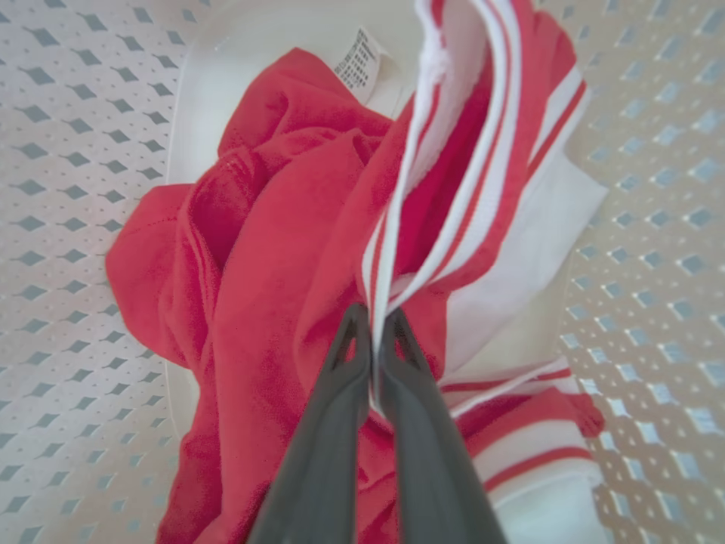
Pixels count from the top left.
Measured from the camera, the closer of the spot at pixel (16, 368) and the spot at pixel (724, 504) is the spot at pixel (724, 504).
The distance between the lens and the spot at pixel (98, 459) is 171 mm.
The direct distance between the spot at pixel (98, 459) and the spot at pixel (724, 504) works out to 237 mm.
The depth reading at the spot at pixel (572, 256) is 160 mm.
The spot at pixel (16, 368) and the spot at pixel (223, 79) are 173 mm apart.
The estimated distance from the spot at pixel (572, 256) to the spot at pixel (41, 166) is 225 mm.
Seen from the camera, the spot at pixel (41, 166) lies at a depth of 148 mm.
